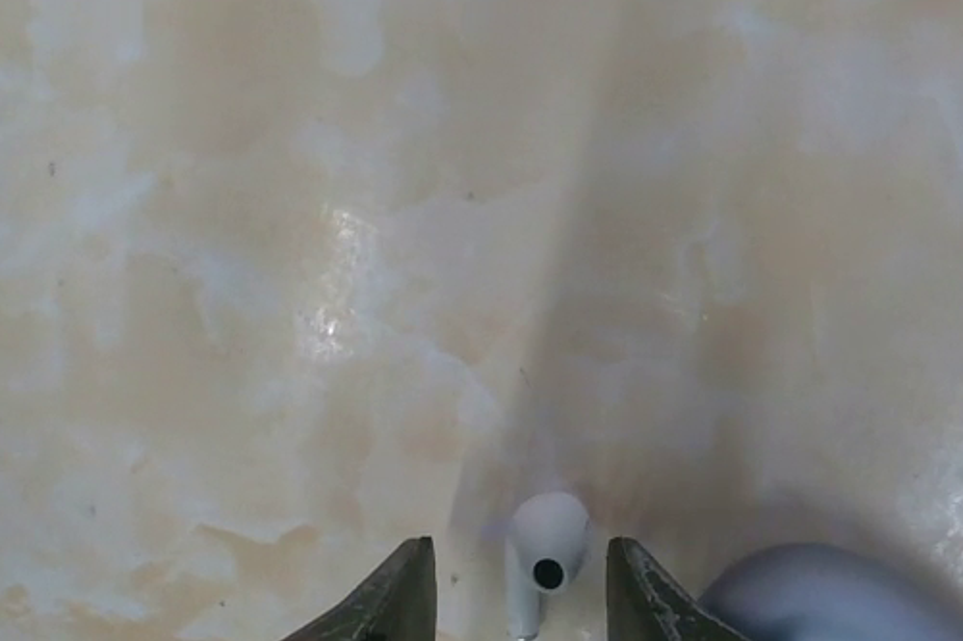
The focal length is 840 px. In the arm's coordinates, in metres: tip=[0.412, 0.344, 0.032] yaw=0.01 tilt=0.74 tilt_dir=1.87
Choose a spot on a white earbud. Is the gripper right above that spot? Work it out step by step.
White earbud: at (544, 559)
Where the gripper would land: (529, 545)
Offset right in the picture ≈ 0.003 m
Offset up in the picture ≈ -0.002 m
Picture right, in the arm's axes = (cos(yaw), sin(yaw)) = (cos(0.01), sin(0.01)) = (1.000, 0.010)
Picture up, in the arm's axes = (-sin(yaw), cos(yaw)) = (-0.010, 1.000)
Move = offset right × picture right + offset up × picture up = 0.003 × (1.000, 0.010) + (-0.002) × (-0.010, 1.000) = (0.003, -0.002) m
Goal = tip + move = (0.412, 0.344) + (0.003, -0.002) = (0.415, 0.342) m
Length of the move = √(0.003² + (-0.002)²) = 0.004 m
Lined up (within 0.02 m)? 0.004 < 0.02, so yes
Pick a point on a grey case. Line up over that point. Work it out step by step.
Grey case: at (854, 636)
Where the gripper would land: (529, 545)
Offset right in the picture ≈ 0.056 m
Offset up in the picture ≈ -0.007 m
Picture right, in the arm's axes = (cos(yaw), sin(yaw)) = (cos(0.01), sin(0.01)) = (1.000, 0.010)
Picture up, in the arm's axes = (-sin(yaw), cos(yaw)) = (-0.010, 1.000)
Move = offset right × picture right + offset up × picture up = 0.056 × (1.000, 0.010) + (-0.007) × (-0.010, 1.000) = (0.056, -0.006) m
Goal = tip + move = (0.412, 0.344) + (0.056, -0.006) = (0.468, 0.338) m
Length of the move = √(0.056² + (-0.006)²) = 0.056 m
Lined up before moving (within 0.02 m)? 0.056 ≥ 0.02, so no
